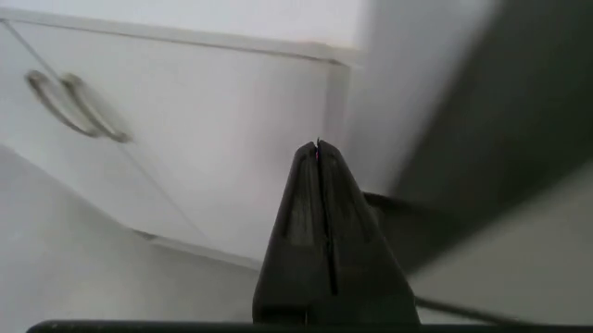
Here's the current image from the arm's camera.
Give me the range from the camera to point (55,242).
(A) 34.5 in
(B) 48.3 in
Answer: (A) 34.5 in
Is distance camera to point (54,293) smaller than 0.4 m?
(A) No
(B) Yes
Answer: (A) No
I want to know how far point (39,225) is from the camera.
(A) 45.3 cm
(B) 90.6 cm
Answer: (B) 90.6 cm
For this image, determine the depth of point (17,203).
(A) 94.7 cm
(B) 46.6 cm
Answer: (A) 94.7 cm
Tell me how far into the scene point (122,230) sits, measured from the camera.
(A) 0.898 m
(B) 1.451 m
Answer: (A) 0.898 m
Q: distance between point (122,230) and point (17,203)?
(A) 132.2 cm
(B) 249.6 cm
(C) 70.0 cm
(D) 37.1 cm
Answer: (D) 37.1 cm
